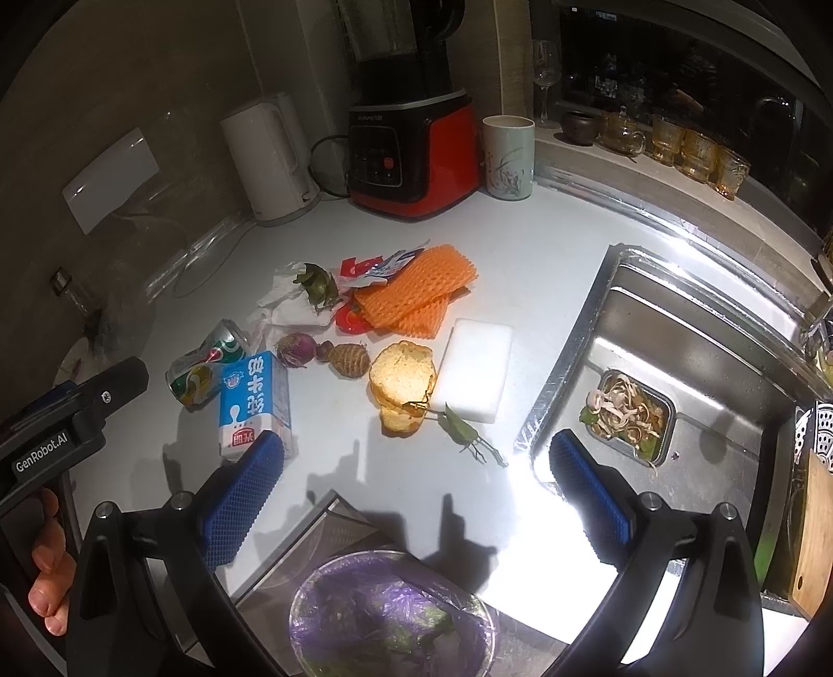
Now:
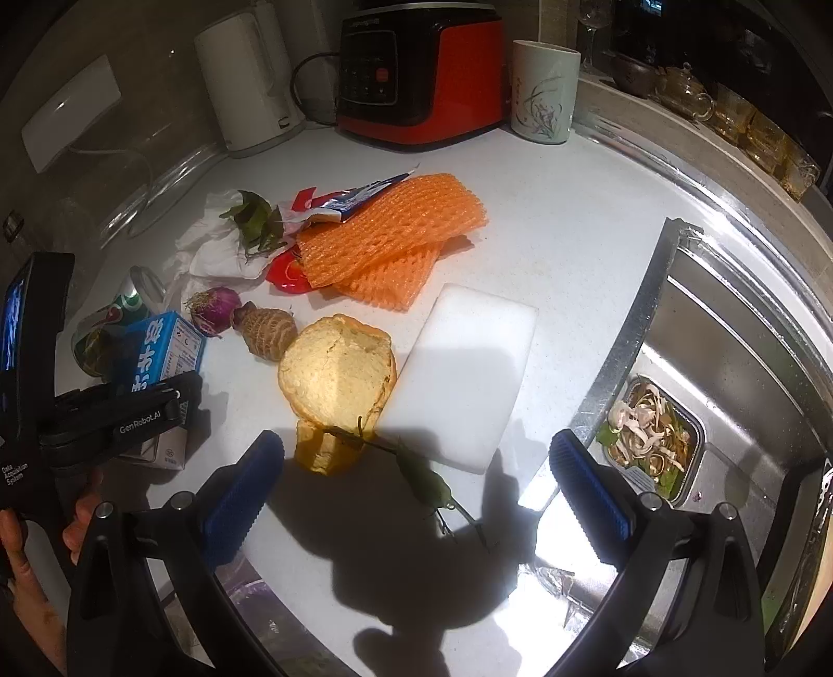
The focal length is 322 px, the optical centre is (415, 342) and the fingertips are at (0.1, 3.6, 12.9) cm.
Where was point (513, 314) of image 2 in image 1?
[499, 332]
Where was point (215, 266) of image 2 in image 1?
[296, 318]
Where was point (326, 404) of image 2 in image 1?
[397, 394]
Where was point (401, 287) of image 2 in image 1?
[430, 323]
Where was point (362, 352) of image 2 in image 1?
[415, 362]
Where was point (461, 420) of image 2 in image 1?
[475, 394]
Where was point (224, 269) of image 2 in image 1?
[303, 320]
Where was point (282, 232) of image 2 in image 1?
[338, 291]
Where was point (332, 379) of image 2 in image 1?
[398, 380]
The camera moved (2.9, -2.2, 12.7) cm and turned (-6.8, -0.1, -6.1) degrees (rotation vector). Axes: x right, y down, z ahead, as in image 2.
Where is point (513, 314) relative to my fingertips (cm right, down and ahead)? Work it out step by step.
Same point in image 1: (499, 332)
Lens distortion: too large to triangulate
Estimated depth ≈ 18.0 cm
Right of the camera ≈ 5.7 cm
Down from the camera ≈ -1.6 cm
Offset = (right, down, depth) - fingertips = (5.7, -1.6, 18.0) - (0.1, 3.6, 12.9) = (5.6, -5.2, 5.1) cm
Between the fingers? no
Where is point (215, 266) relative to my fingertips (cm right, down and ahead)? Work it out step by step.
Same point in image 1: (296, 318)
Lens distortion: too large to triangulate
Estimated depth ≈ 21.5 cm
Right of the camera ≈ -15.9 cm
Down from the camera ≈ -6.1 cm
Offset = (right, down, depth) - fingertips = (-15.9, -6.1, 21.5) - (0.1, 3.6, 12.9) = (-16.0, -9.7, 8.6) cm
Between the fingers? no
